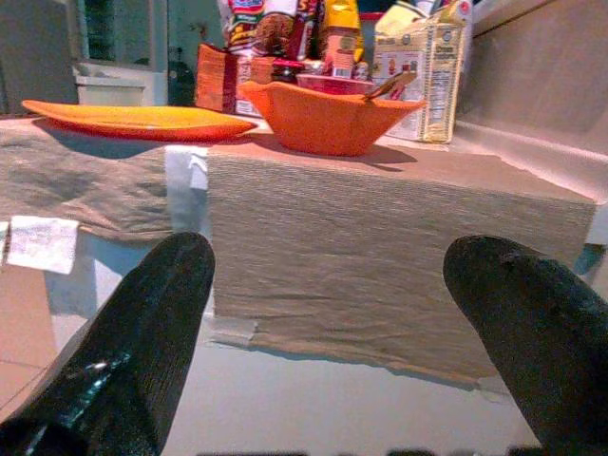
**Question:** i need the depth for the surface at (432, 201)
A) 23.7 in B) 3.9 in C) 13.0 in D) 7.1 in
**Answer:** C

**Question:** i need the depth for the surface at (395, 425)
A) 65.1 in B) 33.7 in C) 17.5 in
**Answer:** C

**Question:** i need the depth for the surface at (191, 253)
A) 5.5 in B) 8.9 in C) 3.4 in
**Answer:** C

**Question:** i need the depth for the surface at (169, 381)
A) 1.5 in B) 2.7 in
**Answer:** B

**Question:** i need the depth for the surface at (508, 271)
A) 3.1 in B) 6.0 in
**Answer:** A

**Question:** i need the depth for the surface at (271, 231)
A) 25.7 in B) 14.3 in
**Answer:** B

